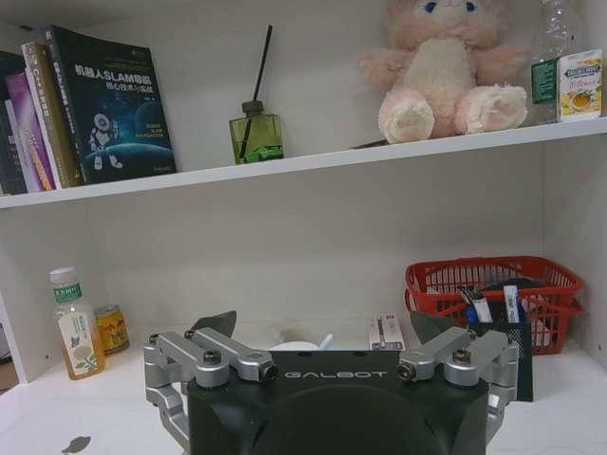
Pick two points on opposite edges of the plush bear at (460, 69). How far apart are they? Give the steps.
Actual span ≈ 23.0 cm
Edge pixels: (362, 72), (520, 68)
Span in pixels = √((520 - 362)² + (72 - 68)²) = 158 px
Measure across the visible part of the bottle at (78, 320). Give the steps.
Actual span ≈ 6.6 cm
Edge pixels: (58, 326), (94, 317)
Span in pixels = √((94 - 58)² + (326 - 317)²) = 37 px
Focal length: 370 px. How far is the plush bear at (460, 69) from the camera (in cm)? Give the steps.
Distance from the camera = focal length · actual span / span in pixels = 370 · 23.0 / 158 = 53.9 cm
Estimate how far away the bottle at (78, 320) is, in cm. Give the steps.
Distance from the camera = focal length · actual span / span in pixels = 370 · 6.6 / 37 = 66.0 cm
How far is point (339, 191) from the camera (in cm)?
74.1
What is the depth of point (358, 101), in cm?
69.7
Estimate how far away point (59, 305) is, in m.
0.663
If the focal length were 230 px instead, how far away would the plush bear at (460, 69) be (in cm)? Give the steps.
Distance from the camera = focal length · actual span / span in pixels = 230 · 23.0 / 158 = 33.5 cm
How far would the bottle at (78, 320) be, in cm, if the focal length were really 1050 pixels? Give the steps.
Distance from the camera = focal length · actual span / span in pixels = 1050 · 6.6 / 37 = 187.3 cm
